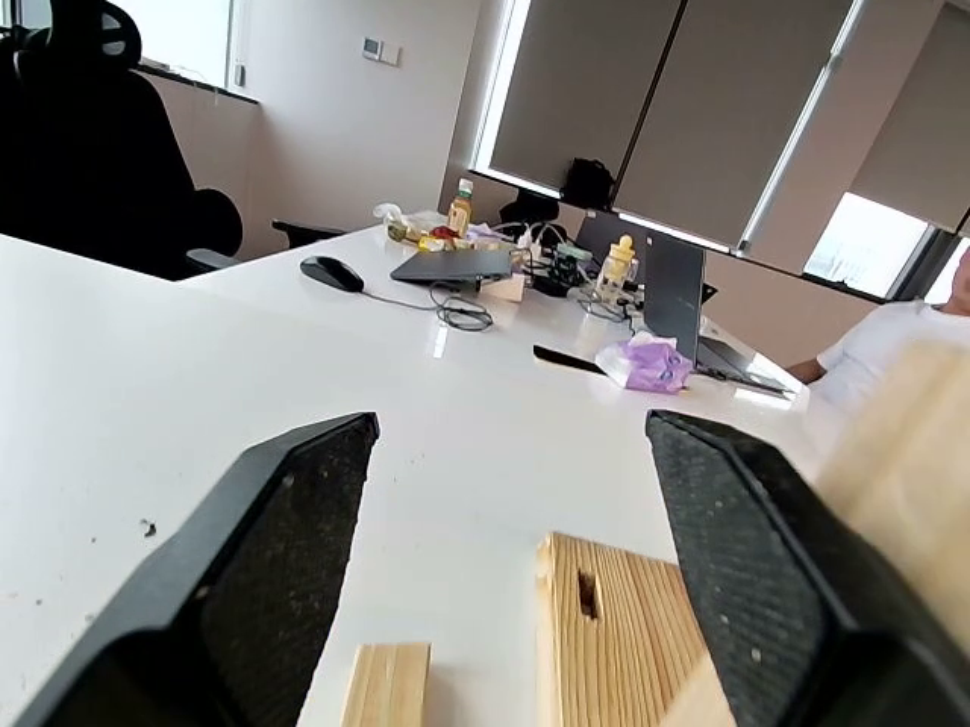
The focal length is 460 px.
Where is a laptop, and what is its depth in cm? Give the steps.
Pixel: (419, 271)
Edge pixels: (399, 267), (511, 267)
Apparent size = 511 - 399 = 112 px
Actual size ≈ 22.6 cm
Distance = focal length · actual size / apparent size = 460 · 22.6 / 112 = 92.8 cm
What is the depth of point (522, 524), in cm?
35.2
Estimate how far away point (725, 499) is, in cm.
6.9
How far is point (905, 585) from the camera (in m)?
0.05
